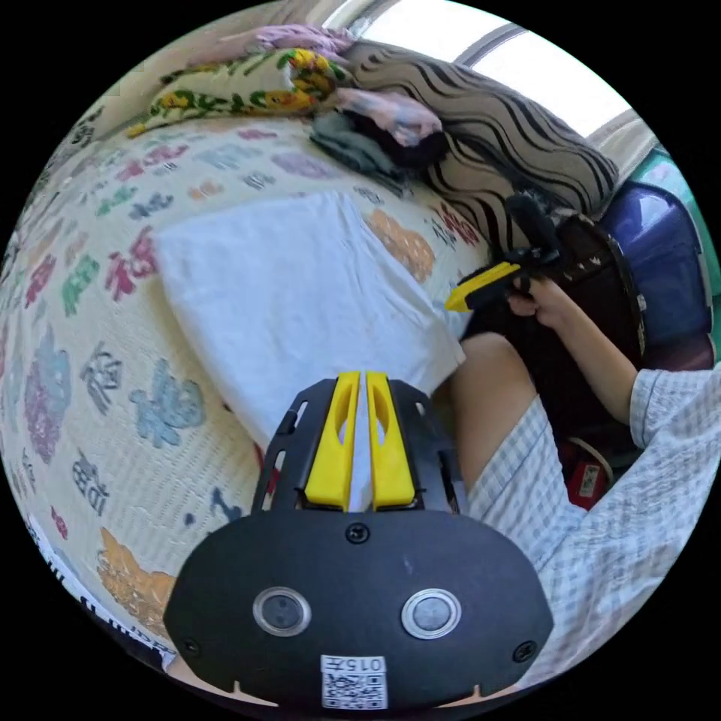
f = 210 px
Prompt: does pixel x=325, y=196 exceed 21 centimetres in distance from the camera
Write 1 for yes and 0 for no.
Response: 1

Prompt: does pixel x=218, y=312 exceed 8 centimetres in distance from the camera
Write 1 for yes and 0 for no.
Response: 1

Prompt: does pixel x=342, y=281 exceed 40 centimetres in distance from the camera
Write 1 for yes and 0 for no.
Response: 0

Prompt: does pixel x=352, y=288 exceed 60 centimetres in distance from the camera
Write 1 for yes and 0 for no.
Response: 0

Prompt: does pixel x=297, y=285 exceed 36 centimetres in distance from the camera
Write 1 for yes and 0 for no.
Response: 0

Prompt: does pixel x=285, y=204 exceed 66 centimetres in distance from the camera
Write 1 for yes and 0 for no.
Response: 0

